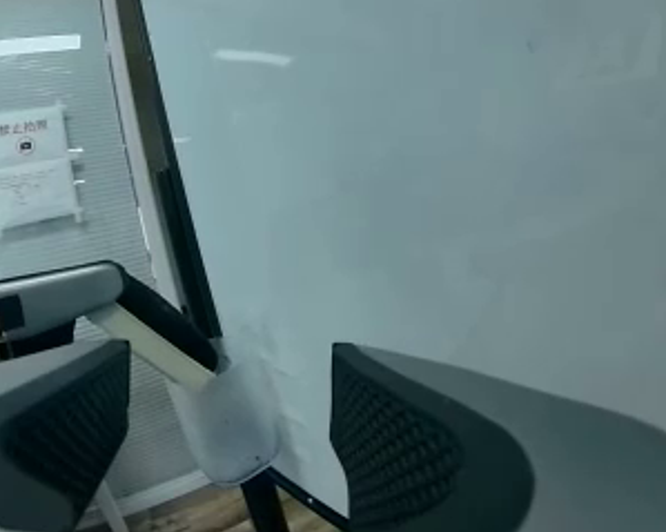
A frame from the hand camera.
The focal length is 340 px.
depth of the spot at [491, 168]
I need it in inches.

4.6 in

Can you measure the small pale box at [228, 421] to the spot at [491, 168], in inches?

9.0 in

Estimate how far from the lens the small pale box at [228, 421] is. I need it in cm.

23.7 cm

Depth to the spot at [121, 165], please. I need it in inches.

43.0 in

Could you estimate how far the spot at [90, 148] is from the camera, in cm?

100.2 cm

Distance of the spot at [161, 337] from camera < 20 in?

Yes

